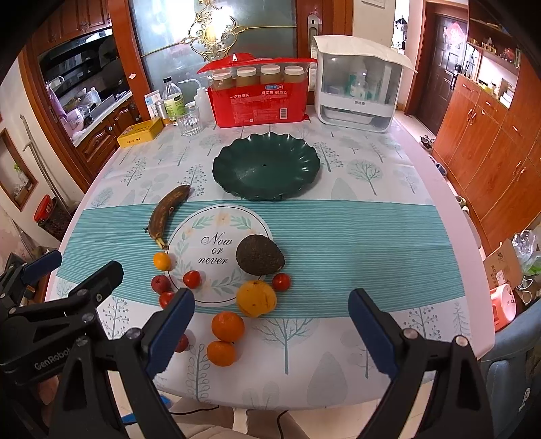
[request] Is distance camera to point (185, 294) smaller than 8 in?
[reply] Yes.
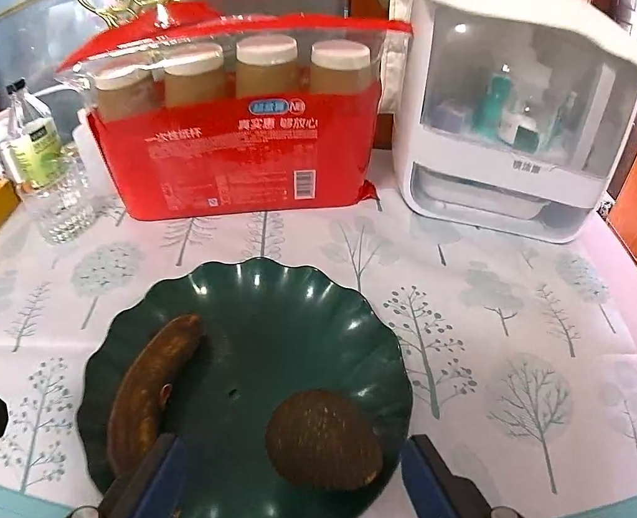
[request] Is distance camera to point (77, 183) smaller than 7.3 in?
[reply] No.
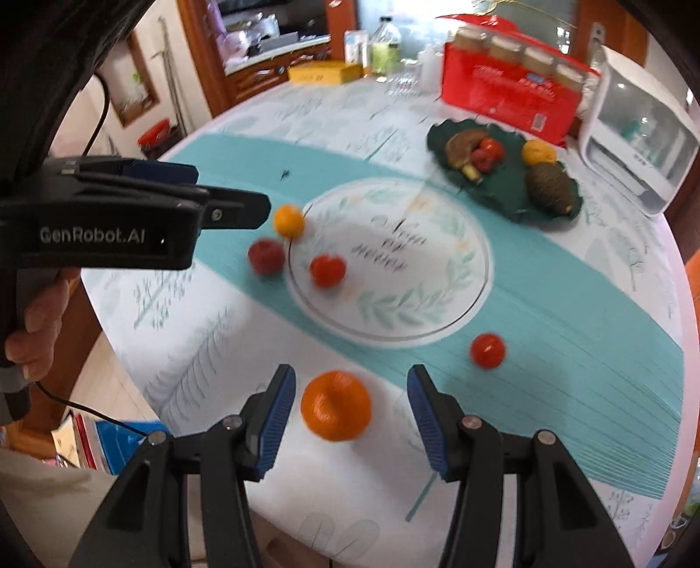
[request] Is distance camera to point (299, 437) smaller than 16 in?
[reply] Yes.
